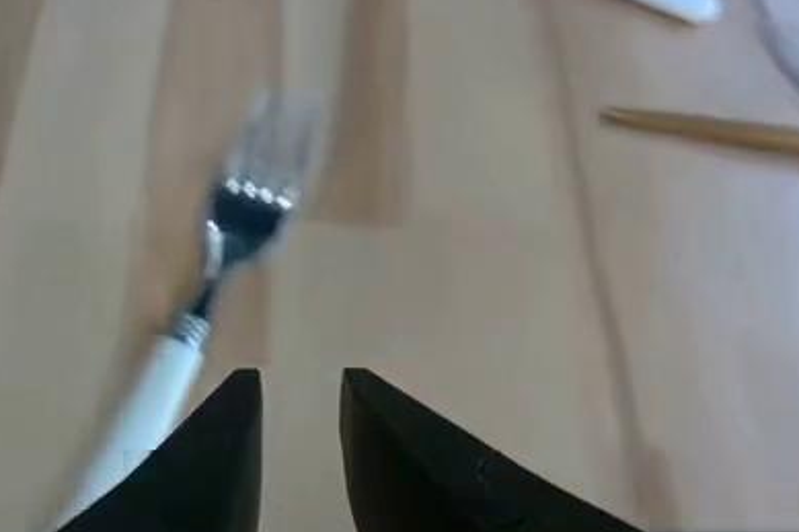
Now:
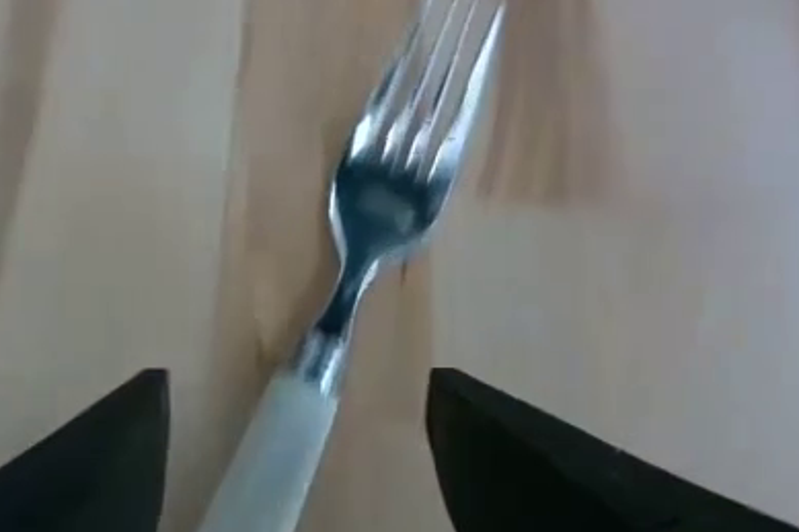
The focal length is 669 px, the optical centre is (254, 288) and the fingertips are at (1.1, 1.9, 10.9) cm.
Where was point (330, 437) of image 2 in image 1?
[197, 379]
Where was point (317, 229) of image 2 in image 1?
[195, 238]
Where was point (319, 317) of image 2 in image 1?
[194, 304]
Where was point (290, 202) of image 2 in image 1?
[178, 217]
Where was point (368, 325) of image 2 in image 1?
[226, 307]
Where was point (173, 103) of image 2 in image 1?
[98, 154]
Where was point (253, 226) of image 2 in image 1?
[151, 234]
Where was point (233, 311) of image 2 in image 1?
[135, 295]
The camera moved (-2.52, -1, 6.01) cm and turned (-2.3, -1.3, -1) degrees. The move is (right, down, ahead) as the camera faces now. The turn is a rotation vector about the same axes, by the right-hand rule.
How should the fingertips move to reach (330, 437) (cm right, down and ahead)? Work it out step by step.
In image 1: (197, 379)
Lens distortion: small
Without the rotation = (197, 379) rotated by (2.3, 1.3, 1) degrees = (211, 351)
Parallax in x = 211 - 330 = -119 px
Pixels from centre = 211 - 254 = -43 px
Depth = (focal length × move right - pixels from centre × move ahead) / parallax = (669 × (-2.52) - (-43) × 6.01) / (-119) = (-1685.88 - (-258.43)) / (-119) = -1427.45 / (-119) = 12.0 cm
Right of the camera = (x - centre x) × depth / focal length = (330 - 254) × 12.0 / 669 = 1.4 cm
Down from the camera = (y - centre y) × depth / focal length = (437 - 288) × 12.0 / 669 = 2.7 cm
Offset = (right, down, depth) - fingertips = (1.4, 2.7, 12.0) - (1.1, 1.9, 10.9) = (0.3, 0.8, 1.1) cm
If I closed now, would that point be between the fingertips? maybe
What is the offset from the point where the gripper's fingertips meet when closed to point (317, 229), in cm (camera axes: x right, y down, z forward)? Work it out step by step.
In image 1: (195, 238)
Lens distortion: small
Without the rotation = (195, 238) rotated by (2.3, 1.3, 1) degrees = (211, 210)
Parallax in x = 211 - 317 = -106 px
Pixels from centre = 211 - 254 = -43 px
Depth = (focal length × move right - pixels from centre × move ahead) / parallax = (669 × (-2.52) - (-43) × 6.01) / (-106) = (-1685.88 - (-258.43)) / (-106) = -1427.45 / (-106) = 13.5 cm
Right of the camera = (x - centre x) × depth / focal length = (317 - 254) × 13.5 / 669 = 1.3 cm
Down from the camera = (y - centre y) × depth / focal length = (229 - 288) × 13.5 / 669 = -1.2 cm
Offset = (right, down, depth) - fingertips = (1.3, -1.2, 13.5) - (1.1, 1.9, 10.9) = (0.2, -3.1, 2.6) cm
If I closed now, would that point be between the fingertips? no
